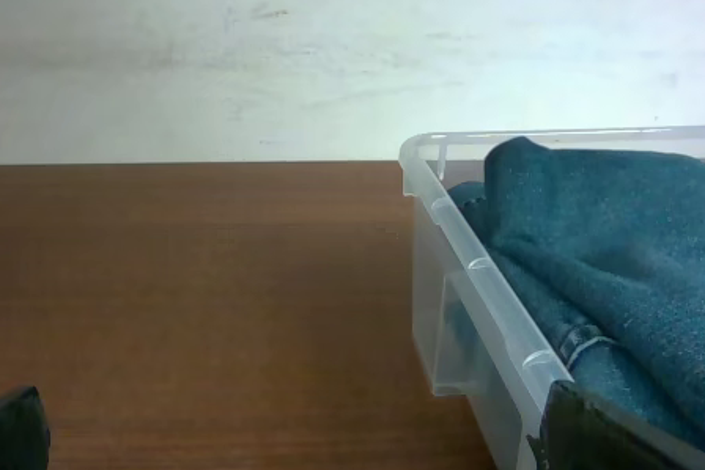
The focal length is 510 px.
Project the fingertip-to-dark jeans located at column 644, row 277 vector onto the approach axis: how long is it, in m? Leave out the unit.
0.095

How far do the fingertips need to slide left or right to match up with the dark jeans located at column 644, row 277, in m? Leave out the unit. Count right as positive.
0.132

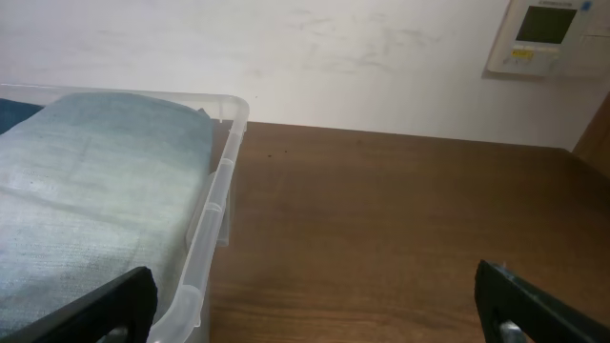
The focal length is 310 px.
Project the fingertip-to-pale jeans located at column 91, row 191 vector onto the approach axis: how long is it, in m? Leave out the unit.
0.104

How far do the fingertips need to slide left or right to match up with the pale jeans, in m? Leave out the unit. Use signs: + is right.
-0.139

